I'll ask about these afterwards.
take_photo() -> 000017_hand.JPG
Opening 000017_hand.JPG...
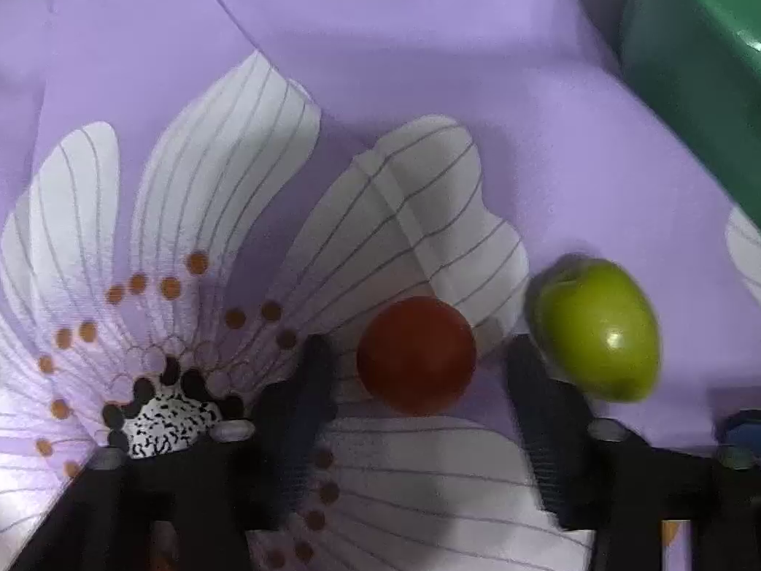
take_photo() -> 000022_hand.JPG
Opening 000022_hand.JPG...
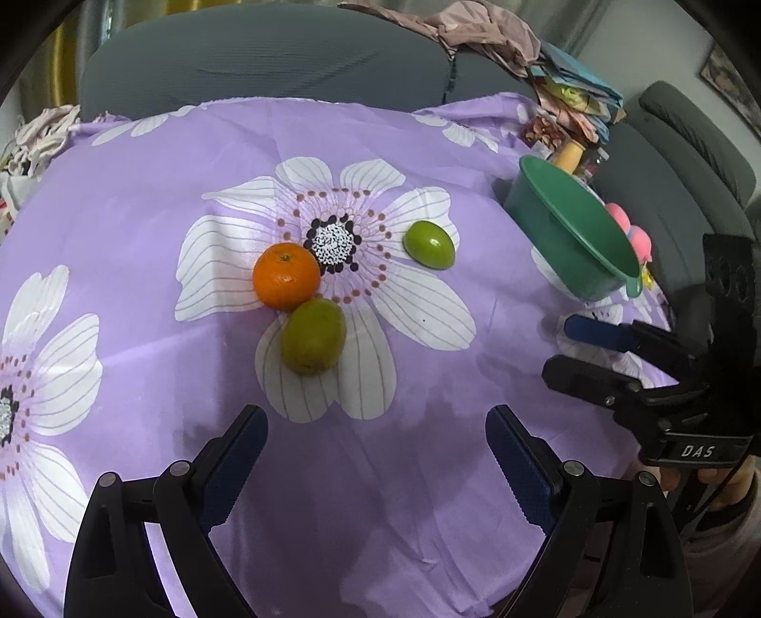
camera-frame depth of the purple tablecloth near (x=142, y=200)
The camera is 0.182 m from the purple tablecloth near (x=142, y=200).
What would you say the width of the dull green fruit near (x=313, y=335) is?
My estimate is 0.034 m.
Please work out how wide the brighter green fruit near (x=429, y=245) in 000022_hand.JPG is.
Something like 0.045 m.
